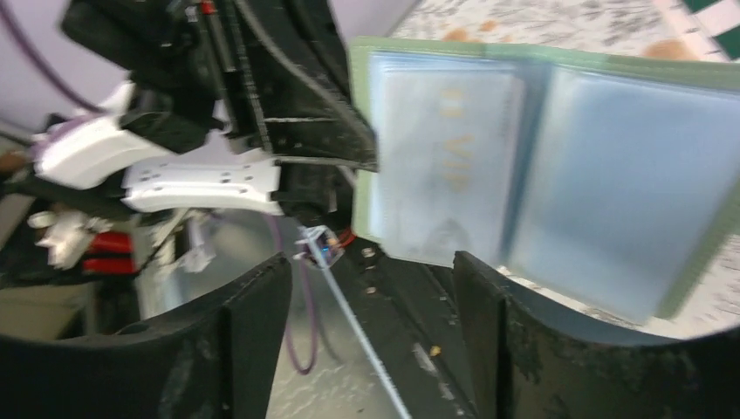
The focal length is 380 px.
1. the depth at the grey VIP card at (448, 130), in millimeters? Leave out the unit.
154
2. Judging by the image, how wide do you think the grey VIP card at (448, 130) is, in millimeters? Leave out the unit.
57
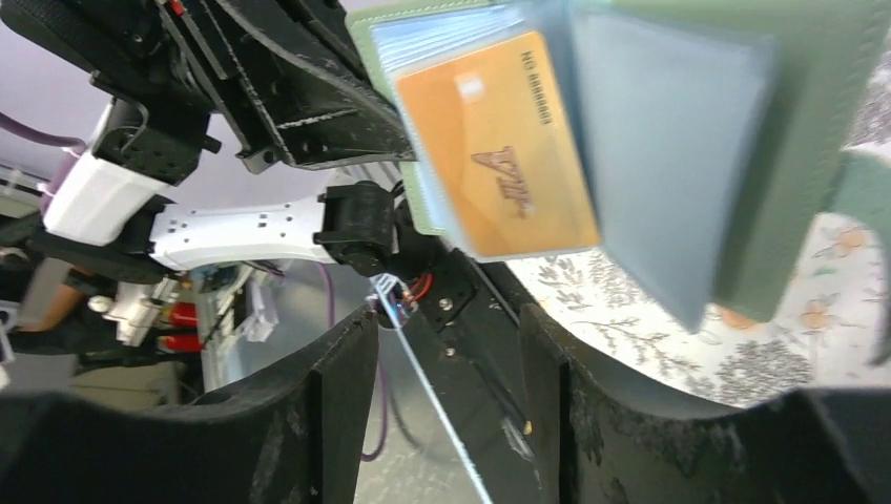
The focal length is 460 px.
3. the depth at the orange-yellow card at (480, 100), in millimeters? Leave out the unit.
154
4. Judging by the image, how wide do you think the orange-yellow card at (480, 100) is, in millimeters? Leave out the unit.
52
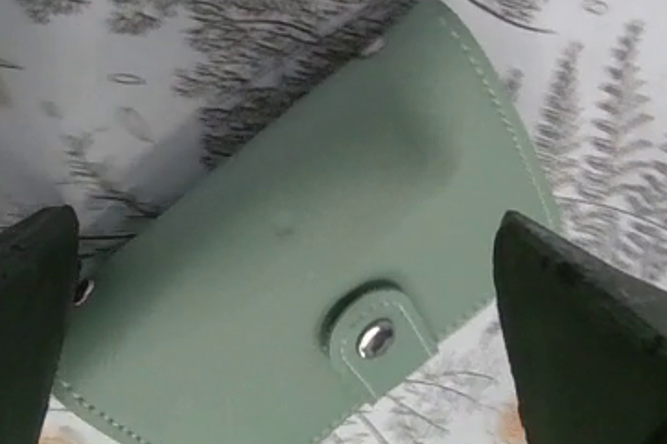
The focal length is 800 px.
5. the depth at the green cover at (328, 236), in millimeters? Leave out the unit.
153
